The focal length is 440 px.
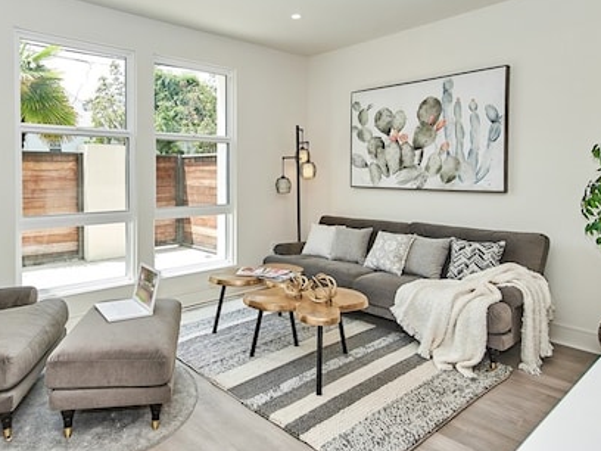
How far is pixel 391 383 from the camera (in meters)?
2.94

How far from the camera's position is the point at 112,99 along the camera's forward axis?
3.81 m

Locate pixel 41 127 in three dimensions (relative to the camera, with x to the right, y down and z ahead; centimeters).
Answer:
(-213, -81, 337)

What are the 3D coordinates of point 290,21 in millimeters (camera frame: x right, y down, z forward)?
(-98, -1949, 4117)

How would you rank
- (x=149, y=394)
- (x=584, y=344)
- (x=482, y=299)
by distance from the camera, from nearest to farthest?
(x=149, y=394) < (x=482, y=299) < (x=584, y=344)

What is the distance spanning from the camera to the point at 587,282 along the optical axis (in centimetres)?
376

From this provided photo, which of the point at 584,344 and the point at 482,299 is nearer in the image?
the point at 482,299

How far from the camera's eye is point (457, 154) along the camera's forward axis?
4288 millimetres

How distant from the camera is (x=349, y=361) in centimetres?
322

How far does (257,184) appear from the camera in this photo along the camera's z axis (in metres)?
5.05

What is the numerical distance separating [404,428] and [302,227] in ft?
11.2

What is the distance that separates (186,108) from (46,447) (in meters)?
3.25

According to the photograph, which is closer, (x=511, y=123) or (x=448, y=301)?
(x=448, y=301)

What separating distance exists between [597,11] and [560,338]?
2514mm

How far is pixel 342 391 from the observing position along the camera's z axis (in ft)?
9.18

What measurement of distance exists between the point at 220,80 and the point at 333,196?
1883mm

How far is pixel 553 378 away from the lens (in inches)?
127

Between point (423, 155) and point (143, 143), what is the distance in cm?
271

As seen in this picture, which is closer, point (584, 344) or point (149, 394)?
point (149, 394)

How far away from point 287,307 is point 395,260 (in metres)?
1.50

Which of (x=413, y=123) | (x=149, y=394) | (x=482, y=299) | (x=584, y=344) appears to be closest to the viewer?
(x=149, y=394)

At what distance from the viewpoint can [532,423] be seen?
8.56 feet

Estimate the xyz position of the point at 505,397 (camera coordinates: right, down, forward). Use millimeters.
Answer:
(1189, 1000, 2896)
